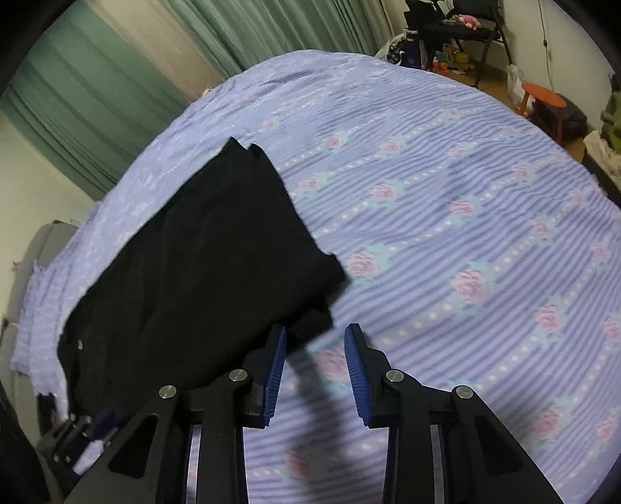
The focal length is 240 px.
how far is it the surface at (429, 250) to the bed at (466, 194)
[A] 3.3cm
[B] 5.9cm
[B] 5.9cm
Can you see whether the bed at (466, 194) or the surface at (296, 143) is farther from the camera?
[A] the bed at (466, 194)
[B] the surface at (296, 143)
[B] the surface at (296, 143)
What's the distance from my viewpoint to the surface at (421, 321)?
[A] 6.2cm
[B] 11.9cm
[B] 11.9cm
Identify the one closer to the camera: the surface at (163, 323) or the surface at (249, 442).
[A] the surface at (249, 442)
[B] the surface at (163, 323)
[A] the surface at (249, 442)
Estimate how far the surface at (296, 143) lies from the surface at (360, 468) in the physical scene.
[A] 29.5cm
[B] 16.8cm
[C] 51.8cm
[A] 29.5cm
